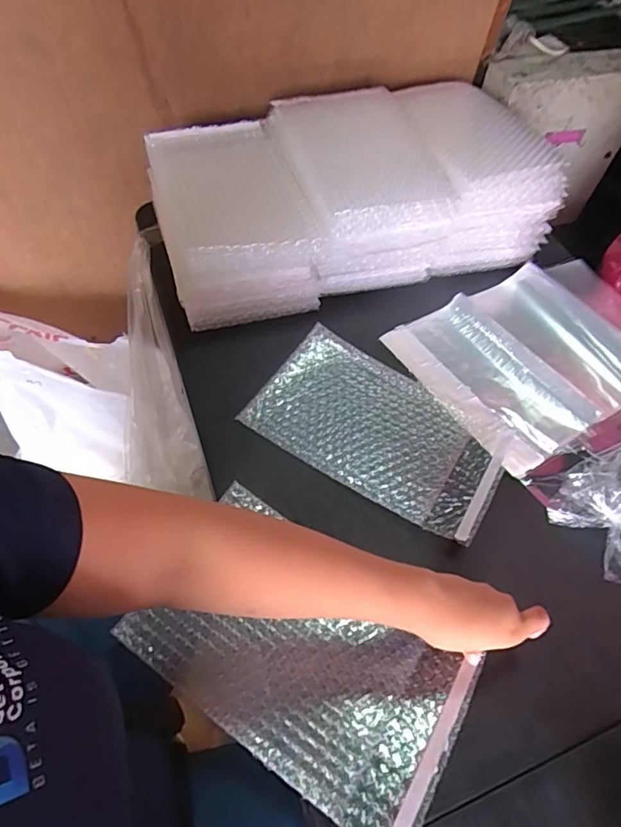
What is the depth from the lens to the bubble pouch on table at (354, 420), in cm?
61.3
